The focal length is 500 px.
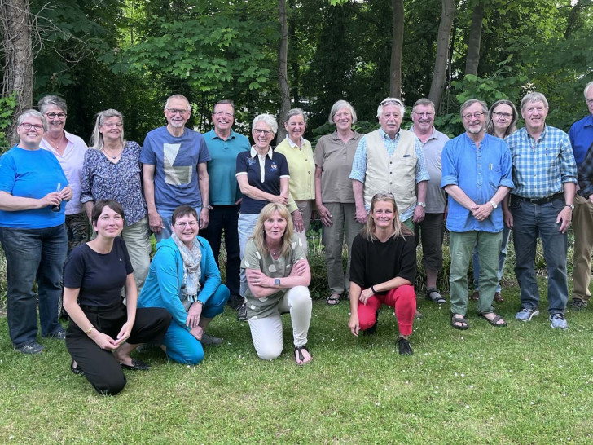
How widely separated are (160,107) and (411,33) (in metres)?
7.44

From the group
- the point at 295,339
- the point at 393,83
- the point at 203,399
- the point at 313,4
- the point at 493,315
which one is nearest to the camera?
the point at 203,399

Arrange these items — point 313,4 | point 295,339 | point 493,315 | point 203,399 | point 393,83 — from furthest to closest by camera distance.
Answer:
point 313,4 → point 393,83 → point 493,315 → point 295,339 → point 203,399

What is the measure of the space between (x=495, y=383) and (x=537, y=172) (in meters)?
2.04

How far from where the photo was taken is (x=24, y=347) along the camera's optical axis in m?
4.11

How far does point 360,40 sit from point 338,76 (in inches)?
50.5

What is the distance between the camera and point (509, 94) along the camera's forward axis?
7.88 meters

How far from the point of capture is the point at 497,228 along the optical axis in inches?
177

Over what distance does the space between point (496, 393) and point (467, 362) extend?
498mm

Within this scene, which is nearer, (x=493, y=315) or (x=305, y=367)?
(x=305, y=367)

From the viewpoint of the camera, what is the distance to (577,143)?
16.0 ft

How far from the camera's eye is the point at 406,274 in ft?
13.5

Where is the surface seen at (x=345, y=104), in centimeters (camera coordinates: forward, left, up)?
(509, -50, 119)

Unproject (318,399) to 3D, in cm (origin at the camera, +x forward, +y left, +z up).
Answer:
(322, -14, -113)

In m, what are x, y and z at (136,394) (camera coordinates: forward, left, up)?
(3.33, 1.06, -1.13)

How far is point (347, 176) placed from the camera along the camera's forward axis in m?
5.18

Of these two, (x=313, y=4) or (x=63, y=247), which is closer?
(x=63, y=247)

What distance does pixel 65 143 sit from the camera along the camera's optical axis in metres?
4.53

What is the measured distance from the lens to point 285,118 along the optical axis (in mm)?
5191

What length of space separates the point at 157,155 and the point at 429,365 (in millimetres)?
2897

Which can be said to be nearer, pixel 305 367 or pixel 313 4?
pixel 305 367

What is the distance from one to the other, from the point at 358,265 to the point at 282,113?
680 centimetres

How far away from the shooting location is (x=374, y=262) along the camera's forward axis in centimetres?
420
